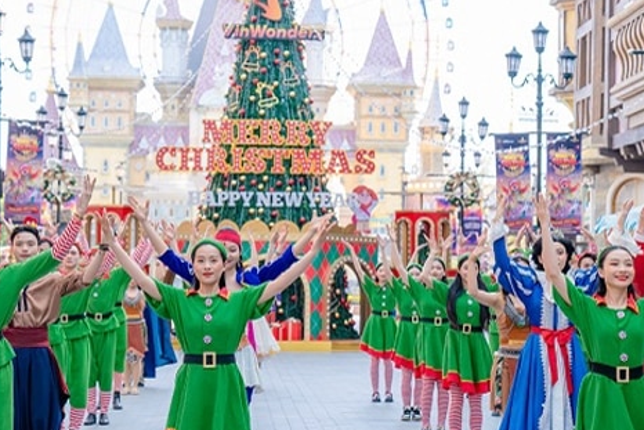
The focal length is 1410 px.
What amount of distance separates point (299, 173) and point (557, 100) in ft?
78.8

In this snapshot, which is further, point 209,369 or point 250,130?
point 250,130

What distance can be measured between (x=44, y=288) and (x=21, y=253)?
0.51 metres

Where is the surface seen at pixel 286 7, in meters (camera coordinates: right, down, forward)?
(-0.90, -5.29, 36.14)

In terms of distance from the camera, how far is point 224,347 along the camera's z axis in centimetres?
835

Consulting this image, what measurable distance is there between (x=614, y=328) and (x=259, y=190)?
2710cm

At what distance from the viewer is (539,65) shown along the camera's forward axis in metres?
28.2

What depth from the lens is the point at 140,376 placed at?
20.9m

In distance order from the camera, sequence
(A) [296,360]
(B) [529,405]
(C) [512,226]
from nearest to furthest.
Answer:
(B) [529,405] < (A) [296,360] < (C) [512,226]

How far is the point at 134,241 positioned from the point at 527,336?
71.8 ft

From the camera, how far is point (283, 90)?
3579 centimetres

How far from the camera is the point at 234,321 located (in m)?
8.33

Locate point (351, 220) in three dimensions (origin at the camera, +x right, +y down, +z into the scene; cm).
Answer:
(86, 16, 4090)

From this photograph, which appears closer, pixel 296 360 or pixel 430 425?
pixel 430 425

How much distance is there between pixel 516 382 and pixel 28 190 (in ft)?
90.9

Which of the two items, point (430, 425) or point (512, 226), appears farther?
point (512, 226)

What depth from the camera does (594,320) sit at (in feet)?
26.8

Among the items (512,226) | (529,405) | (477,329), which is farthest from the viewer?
(512,226)

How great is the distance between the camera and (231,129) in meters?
34.7

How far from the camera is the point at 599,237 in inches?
792

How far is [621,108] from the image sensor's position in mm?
38858

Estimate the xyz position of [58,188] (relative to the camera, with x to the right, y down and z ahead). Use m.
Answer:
(-7.25, -0.72, 39.09)

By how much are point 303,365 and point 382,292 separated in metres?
8.33
